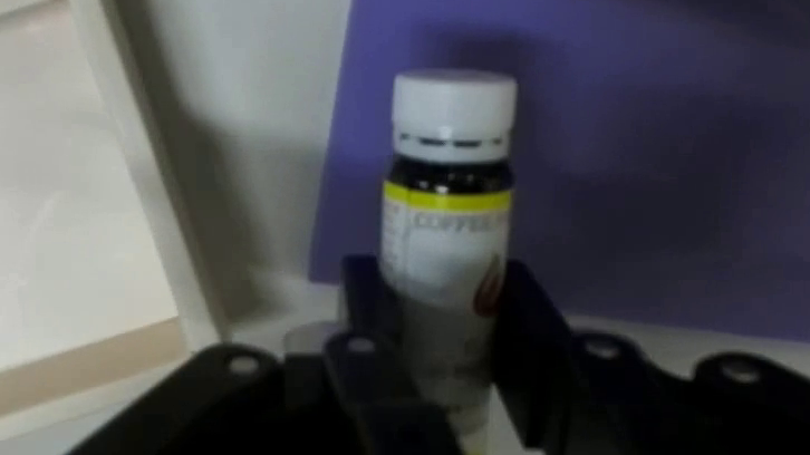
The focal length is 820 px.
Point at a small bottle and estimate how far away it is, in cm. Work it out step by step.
Pixel: (452, 232)
Edge pixels: (379, 262), (503, 273)
Size in pixels = √((503 − 379)² + (273 − 262)²) = 124 px
Real size ≈ 2.3 cm
Depth = focal length × real size / size in pixels = 820 × 2.3 / 124 = 15.2 cm
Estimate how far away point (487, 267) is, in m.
0.150
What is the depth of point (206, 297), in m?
0.193
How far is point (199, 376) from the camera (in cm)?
11.7
